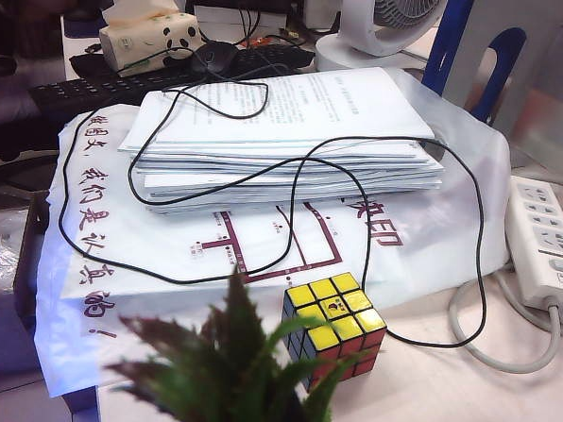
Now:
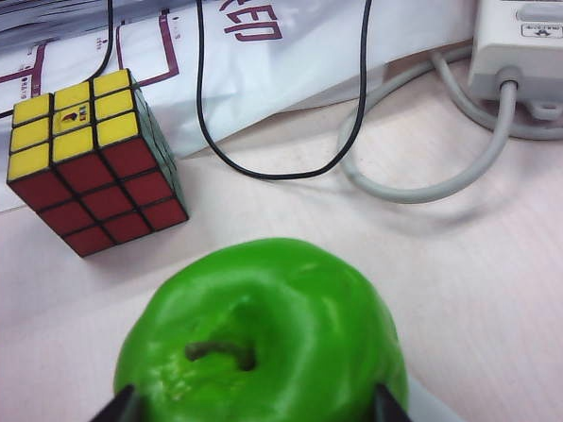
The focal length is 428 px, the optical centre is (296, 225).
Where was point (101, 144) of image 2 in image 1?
[366, 331]
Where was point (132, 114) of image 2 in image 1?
[373, 310]
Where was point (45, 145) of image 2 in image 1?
[328, 326]
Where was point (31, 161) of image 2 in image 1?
[325, 337]
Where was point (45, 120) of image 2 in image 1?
[316, 306]
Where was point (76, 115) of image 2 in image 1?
[336, 305]
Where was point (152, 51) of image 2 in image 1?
[319, 241]
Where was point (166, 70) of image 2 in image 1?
[332, 257]
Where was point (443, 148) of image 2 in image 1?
[512, 334]
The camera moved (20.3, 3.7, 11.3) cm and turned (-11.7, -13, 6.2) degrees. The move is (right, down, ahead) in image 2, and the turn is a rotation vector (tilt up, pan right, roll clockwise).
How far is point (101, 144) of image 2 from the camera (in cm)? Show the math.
Match in image 1: (366, 331)
Lens distortion: small
Without the rotation = (366, 331) rotated by (11.7, 13, -6.2) degrees = (475, 232)
Shift in x = 475 − 101 = 374 px
Pixels from centre = 475 − 296 = 179 px
Depth = (focal length × move right − pixels from centre × move ahead) / shift = (428 × 20.3 − 179 × 11.3) / 374 = (8688.4 − 2022.7) / 374 = 6665.7 / 374 = 17.8 cm
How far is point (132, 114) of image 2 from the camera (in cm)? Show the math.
Match in image 1: (373, 310)
Lens distortion: small
Without the rotation = (373, 310) rotated by (11.7, 13, -6.2) degrees = (482, 209)
Shift in x = 482 − 132 = 350 px
Pixels from centre = 482 − 296 = 186 px
Depth = (focal length × move right − pixels from centre × move ahead) / shift = (428 × 20.3 − 186 × 11.3) / 350 = (8688.4 − 2101.8) / 350 = 6586.6 / 350 = 18.8 cm
